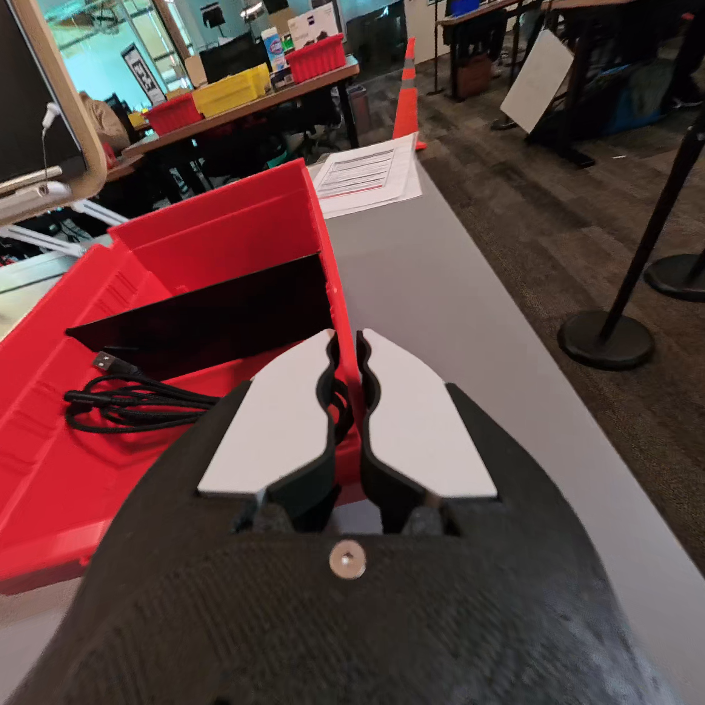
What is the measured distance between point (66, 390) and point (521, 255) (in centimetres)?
159.7

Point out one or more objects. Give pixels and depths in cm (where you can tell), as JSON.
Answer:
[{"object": "traffic cone", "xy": [406, 93], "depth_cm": 245.0}, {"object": "grey table", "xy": [438, 340], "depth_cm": 23.5}, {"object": "USB plug", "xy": [136, 407]}, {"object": "printed paper sheet", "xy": [364, 175], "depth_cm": 51.5}, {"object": "red plastic bin", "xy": [222, 238], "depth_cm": 32.0}, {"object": "black divider panel", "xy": [222, 312], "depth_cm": 22.9}]

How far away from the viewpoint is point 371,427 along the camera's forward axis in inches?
3.18

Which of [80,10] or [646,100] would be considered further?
[80,10]

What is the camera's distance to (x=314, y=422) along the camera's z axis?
0.082 meters

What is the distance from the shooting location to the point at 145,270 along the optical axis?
12.64 inches

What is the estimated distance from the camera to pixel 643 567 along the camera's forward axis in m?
0.127

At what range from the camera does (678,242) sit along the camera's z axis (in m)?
1.202

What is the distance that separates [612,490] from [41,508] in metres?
0.299

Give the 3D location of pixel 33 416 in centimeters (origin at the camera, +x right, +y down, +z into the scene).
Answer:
(-19.2, 3.8, 18.1)

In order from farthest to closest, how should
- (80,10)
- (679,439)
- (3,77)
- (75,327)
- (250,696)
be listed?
1. (80,10)
2. (679,439)
3. (3,77)
4. (75,327)
5. (250,696)

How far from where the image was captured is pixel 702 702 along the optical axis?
4.04 inches

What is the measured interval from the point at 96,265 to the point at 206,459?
0.937 feet

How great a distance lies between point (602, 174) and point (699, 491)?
67.09 inches

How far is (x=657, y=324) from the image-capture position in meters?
1.001

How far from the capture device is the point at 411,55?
2280 millimetres

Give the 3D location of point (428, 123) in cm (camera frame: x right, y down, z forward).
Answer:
(78.7, -237.7, 313.0)

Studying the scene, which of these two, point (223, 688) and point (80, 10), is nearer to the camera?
point (223, 688)
